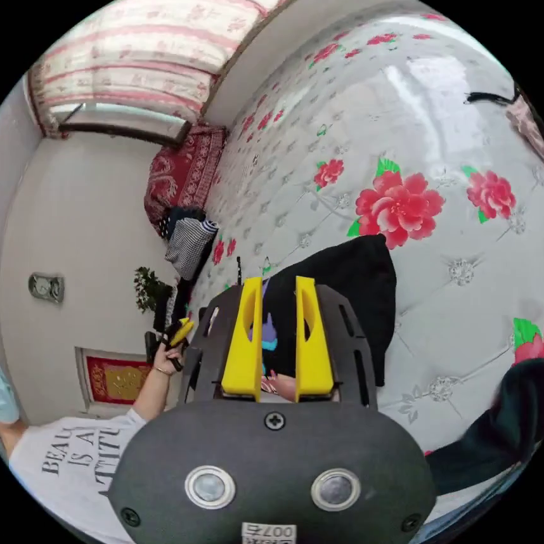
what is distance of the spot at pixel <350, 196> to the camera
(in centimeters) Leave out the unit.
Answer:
26.8
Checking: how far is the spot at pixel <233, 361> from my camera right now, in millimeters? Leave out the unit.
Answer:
66
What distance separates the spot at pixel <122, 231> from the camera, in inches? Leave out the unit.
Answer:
50.4
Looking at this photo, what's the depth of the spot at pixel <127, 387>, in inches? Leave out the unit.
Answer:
53.9
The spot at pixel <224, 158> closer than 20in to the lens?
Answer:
Nope.
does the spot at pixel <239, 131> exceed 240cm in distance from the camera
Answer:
Nope.
